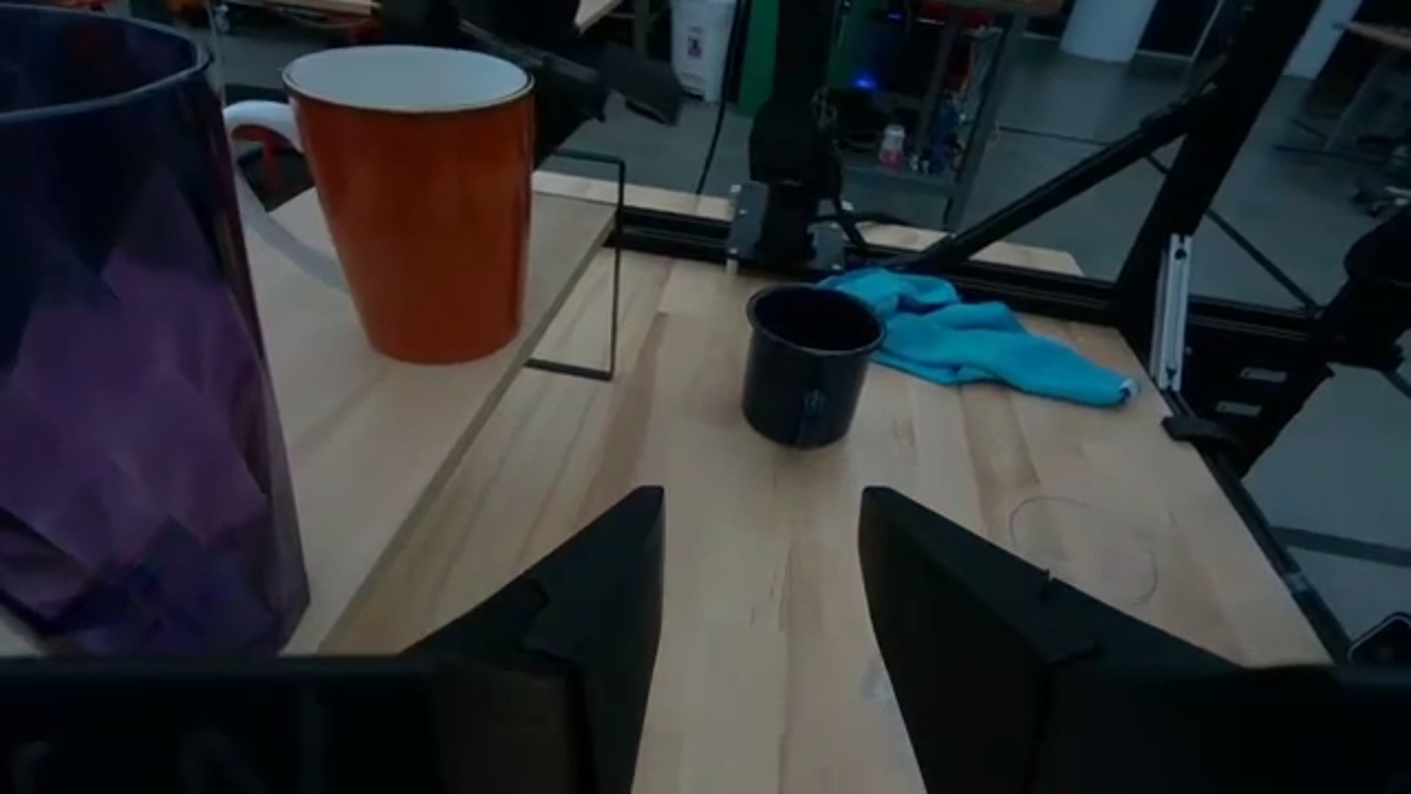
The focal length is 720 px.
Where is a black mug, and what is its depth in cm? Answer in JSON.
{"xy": [805, 389], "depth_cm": 50.9}
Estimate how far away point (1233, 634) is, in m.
0.451
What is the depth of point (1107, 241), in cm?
303.6
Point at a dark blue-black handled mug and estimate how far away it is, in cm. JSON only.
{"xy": [148, 530], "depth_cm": 14.5}
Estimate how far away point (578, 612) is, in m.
0.066
